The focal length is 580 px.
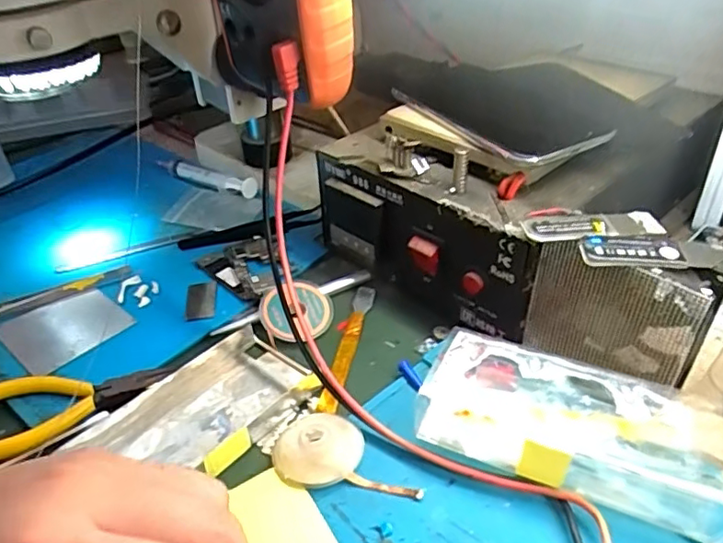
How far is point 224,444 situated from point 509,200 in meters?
0.196

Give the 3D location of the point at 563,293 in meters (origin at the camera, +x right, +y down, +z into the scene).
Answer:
(0.102, 0.011, 0.296)

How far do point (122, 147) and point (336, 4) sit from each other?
35.1cm

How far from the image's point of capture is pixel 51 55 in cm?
33.9

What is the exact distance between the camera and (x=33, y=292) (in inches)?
15.49

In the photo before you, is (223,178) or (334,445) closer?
(334,445)

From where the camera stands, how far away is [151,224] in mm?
479

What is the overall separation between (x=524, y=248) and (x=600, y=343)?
65 mm

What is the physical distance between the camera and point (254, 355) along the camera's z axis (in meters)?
0.355

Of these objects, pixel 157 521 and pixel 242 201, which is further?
pixel 242 201

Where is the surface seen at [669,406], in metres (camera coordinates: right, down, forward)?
(0.140, 0.061, 0.265)

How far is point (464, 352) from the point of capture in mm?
299

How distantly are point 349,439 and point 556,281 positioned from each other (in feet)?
0.431

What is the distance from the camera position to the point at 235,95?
43.9 centimetres

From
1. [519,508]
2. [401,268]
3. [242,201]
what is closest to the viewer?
[519,508]

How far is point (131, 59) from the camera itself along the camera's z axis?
79.7 centimetres

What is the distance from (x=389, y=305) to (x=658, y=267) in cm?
17.1

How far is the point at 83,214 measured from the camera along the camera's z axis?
0.503 meters

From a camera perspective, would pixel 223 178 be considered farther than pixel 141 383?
Yes

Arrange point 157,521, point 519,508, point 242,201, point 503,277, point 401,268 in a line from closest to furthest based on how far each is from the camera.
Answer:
point 157,521 → point 519,508 → point 503,277 → point 401,268 → point 242,201

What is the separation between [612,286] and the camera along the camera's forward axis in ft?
0.905

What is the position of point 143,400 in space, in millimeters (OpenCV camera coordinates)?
(-117, 70, 314)

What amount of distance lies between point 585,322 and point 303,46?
19.8 centimetres
